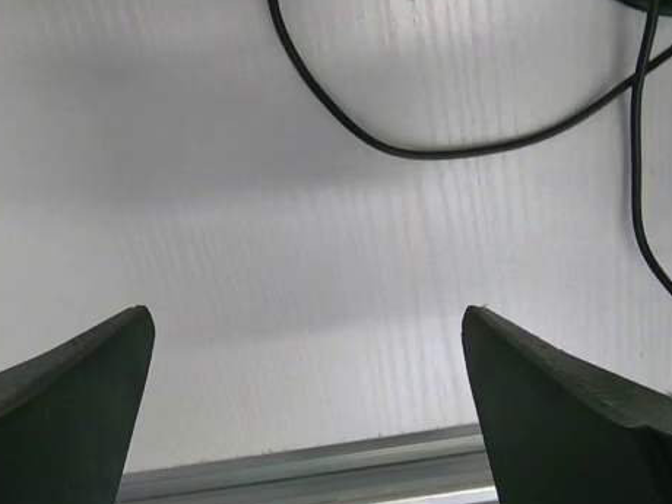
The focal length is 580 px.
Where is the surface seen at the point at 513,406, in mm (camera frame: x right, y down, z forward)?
(34, 31, 114)

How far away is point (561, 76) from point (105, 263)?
6.99 inches

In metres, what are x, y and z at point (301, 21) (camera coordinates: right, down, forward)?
(-0.012, -0.073, 0.180)

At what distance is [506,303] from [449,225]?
0.042m

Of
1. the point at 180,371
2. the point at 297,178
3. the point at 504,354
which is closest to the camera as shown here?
the point at 504,354

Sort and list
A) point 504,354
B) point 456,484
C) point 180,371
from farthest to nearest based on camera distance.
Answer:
point 456,484 → point 180,371 → point 504,354

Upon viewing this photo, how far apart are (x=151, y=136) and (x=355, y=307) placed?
0.331ft

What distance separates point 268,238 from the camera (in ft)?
0.701

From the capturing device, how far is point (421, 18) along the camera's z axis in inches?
7.12

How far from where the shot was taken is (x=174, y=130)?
0.194 meters

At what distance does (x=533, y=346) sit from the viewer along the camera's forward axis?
11.2 centimetres

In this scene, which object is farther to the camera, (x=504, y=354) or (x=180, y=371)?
(x=180, y=371)

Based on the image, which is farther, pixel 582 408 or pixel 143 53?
pixel 143 53

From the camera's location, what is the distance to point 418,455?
26.8 cm

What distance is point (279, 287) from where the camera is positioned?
0.734 ft

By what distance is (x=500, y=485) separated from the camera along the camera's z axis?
0.398 ft

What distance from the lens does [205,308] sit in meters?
0.227

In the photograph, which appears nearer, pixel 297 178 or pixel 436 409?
pixel 297 178

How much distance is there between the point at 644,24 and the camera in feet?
0.603

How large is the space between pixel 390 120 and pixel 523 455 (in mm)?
121

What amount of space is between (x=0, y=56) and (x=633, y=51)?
0.677 feet

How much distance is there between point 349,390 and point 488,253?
8.4 cm

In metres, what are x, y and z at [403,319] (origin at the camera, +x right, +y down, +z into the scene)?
(0.025, 0.028, 0.231)
